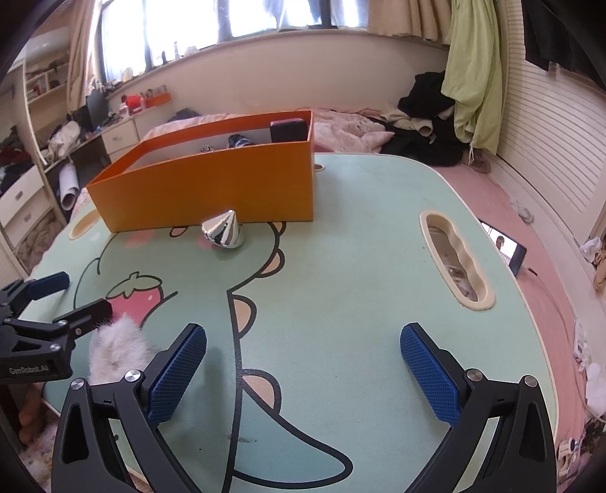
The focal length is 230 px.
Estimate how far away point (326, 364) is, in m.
0.107
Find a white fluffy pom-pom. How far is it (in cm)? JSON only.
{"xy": [117, 349], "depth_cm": 8.3}
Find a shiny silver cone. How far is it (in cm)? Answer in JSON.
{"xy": [224, 231], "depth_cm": 15.5}
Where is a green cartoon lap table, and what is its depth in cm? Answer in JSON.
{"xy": [341, 266], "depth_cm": 15.3}
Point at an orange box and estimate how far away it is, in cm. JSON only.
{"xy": [212, 190], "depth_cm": 16.6}
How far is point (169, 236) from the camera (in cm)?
18.7
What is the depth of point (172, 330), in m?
0.122
